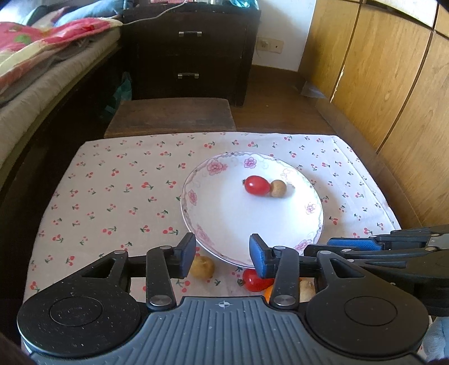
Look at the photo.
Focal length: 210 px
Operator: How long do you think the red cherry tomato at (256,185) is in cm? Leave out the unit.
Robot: 3.8
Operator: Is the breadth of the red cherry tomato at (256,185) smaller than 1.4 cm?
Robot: No.
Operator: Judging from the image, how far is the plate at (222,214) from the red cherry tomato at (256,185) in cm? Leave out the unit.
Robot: 6.1
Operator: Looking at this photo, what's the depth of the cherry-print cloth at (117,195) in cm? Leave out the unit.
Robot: 27.6
